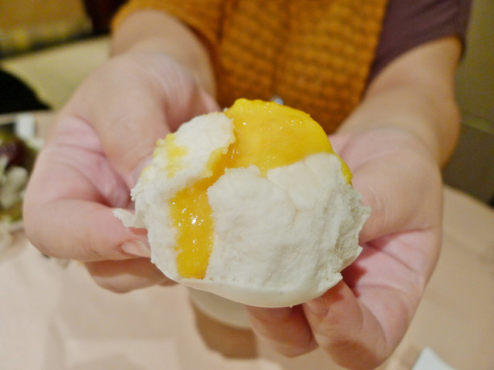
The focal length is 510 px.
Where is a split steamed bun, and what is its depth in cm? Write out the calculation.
Location: (249, 206)
Edges: (138, 180), (358, 231)
Size in pixels = √((358 − 138)² + (231 − 180)²) = 226 px
Physical size ≈ 7.0 cm
Distance = focal length × physical size / size in pixels = 510 × 7.0 / 226 = 15.8 cm
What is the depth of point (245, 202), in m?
0.152
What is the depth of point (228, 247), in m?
0.156
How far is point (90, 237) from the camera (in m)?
0.189
